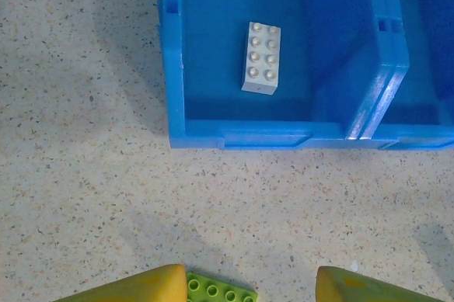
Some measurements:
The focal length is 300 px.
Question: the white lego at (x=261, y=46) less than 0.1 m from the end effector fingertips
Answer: Nope.

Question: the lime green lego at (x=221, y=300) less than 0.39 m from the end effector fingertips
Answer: Yep.

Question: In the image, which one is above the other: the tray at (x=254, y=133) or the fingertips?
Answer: The tray at (x=254, y=133).

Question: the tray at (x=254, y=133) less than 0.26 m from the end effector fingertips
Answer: Yep.

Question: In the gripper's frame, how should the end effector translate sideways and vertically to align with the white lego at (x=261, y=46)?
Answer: Right by 0.009 m, up by 0.048 m.

